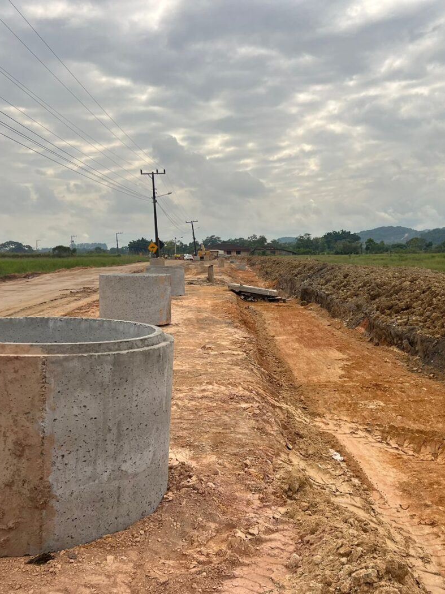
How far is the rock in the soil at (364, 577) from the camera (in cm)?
315.4
